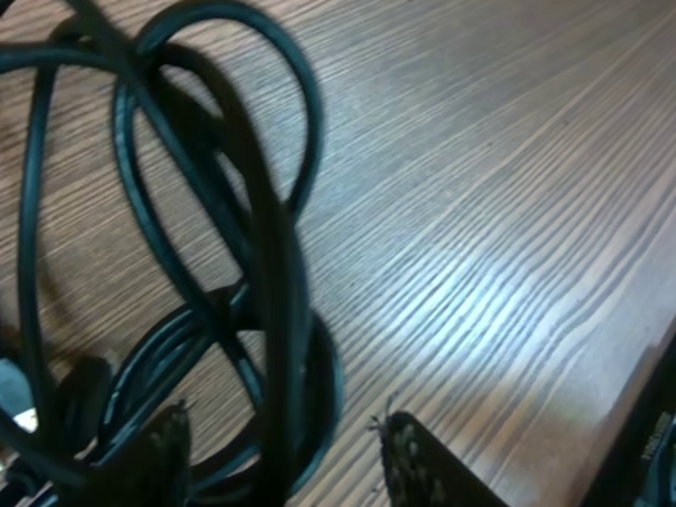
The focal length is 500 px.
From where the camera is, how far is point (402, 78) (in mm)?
259

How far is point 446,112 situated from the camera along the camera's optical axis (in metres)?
0.278

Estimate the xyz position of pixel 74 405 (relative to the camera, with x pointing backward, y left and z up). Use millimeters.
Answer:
(-151, 84, -48)

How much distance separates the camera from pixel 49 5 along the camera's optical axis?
0.161 metres

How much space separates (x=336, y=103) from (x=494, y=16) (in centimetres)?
14.1

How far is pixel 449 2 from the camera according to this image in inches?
11.16

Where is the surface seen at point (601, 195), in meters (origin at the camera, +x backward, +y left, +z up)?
(-0.373, -0.188, 0.042)

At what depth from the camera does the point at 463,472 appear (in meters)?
0.070

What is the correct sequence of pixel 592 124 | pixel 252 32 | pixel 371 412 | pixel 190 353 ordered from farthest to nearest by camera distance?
pixel 592 124, pixel 371 412, pixel 252 32, pixel 190 353

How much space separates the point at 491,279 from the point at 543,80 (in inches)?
5.55

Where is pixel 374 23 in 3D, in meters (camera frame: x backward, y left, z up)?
(-0.250, -0.018, 0.114)

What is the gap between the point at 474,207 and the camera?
0.289 m

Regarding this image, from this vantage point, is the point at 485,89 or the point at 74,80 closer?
the point at 74,80

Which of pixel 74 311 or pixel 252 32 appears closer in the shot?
pixel 74 311

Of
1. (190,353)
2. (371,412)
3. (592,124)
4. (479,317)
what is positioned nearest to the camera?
(190,353)

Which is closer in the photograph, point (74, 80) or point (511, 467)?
point (74, 80)

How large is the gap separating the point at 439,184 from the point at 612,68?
0.713 feet

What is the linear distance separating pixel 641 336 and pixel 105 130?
0.408 meters

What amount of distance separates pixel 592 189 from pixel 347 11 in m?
0.227

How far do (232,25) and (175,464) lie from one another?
0.179 meters

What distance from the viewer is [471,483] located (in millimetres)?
67

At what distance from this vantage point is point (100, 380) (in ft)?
0.523

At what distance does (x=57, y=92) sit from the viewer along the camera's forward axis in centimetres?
16.2
